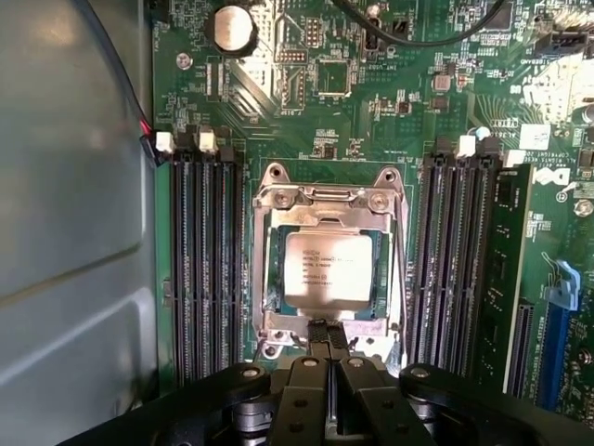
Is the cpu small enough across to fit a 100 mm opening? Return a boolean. true
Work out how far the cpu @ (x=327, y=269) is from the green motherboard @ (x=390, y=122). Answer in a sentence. The Euclidean distance from the cpu to the green motherboard measures 77 mm.
